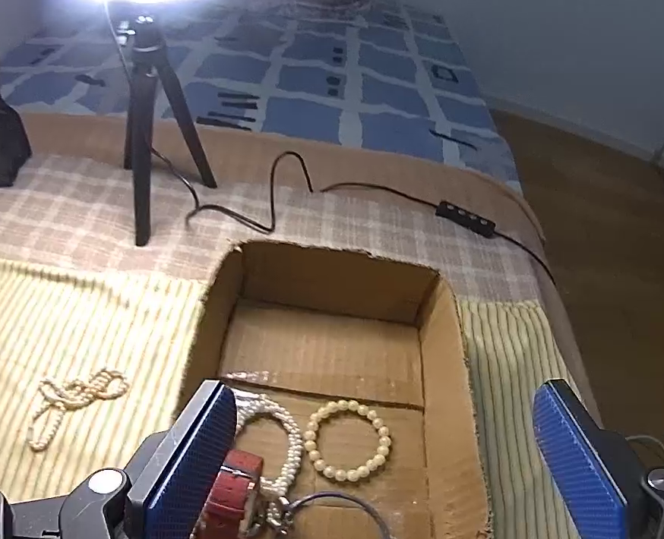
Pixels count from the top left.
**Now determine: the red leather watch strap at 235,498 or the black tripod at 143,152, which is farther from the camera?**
Farther: the black tripod

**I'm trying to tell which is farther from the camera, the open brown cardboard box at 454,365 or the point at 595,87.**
Looks like the point at 595,87.

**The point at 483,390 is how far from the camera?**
The depth is 13.8 inches.

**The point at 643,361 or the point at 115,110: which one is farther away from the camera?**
the point at 643,361

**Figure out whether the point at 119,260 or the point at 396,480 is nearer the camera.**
The point at 396,480 is the nearer one.

